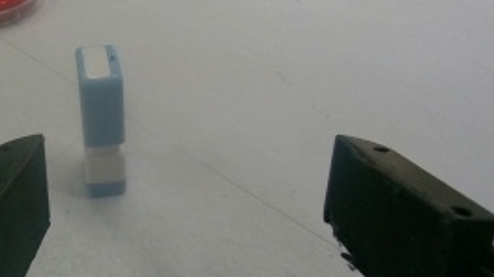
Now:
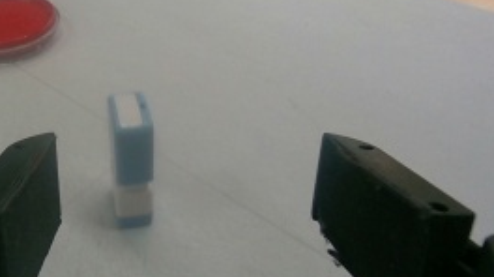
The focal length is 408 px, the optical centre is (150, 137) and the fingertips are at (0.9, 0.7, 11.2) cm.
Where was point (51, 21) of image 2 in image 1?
out of view
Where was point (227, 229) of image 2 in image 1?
[205, 199]
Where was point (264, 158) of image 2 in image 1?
[249, 130]
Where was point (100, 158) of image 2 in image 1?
[73, 125]
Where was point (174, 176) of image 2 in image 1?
[152, 145]
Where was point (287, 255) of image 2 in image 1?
[268, 228]
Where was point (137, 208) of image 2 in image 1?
[107, 174]
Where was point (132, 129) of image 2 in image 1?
[100, 81]
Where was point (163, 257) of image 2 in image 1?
[135, 227]
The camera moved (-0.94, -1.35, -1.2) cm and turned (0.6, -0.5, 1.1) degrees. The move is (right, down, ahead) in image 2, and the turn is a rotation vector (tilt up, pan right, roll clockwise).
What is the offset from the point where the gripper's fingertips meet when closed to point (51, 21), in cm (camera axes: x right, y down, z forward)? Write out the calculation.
Match in image 1: out of view, so can't triangulate
Depth ≈ 28.4 cm
Right of the camera = (x - centre x) × depth / focal length = (51 - 150) × 28.4 / 408 = -6.9 cm
Down from the camera = (y - centre y) × depth / focal length = (21 - 137) × 28.4 / 408 = -8.1 cm
From the fingertips = (right, down, depth) - fingertips = (-6.9, -8.1, 28.4) - (0.9, 0.7, 11.2) = (-7.8, -8.8, 17.2) cm
Between the fingers? no
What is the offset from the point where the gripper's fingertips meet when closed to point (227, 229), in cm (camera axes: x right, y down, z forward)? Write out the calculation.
Match in image 1: (205, 199)
Lens distortion: small
Without the rotation = (205, 199) rotated by (-0.6, 0.5, -1.1) degrees = (210, 202)
Parallax in y = 202 - 229 = -27 px
Pixels from centre = 202 - 137 = 65 px
Depth = (focal length × move down - pixels from centre × move ahead) / parallax = (408 × (-1.35) - 65 × (-1.2)) / (-27) = (-550.8 - (-78)) / (-27) = -472.8 / (-27) = 17.5 cm
Right of the camera = (x - centre x) × depth / focal length = (227 - 150) × 17.5 / 408 = 3.3 cm
Down from the camera = (y - centre y) × depth / focal length = (229 - 137) × 17.5 / 408 = 3.9 cm
From the fingertips = (right, down, depth) - fingertips = (3.3, 3.9, 17.5) - (0.9, 0.7, 11.2) = (2.4, 3.2, 6.3) cm
Between the fingers? no
